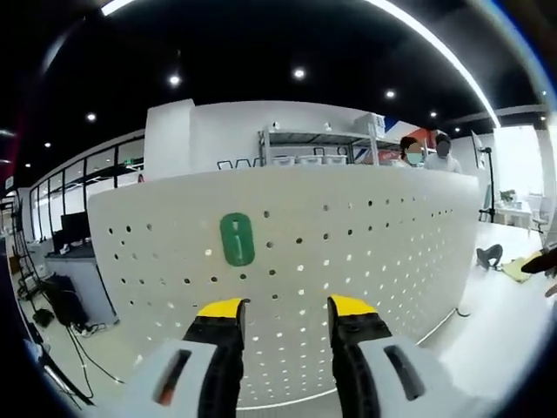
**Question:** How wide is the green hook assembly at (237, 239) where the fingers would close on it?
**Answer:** about 2.7 centimeters

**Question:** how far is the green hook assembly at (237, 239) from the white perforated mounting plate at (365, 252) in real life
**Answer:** about 13.0 centimeters

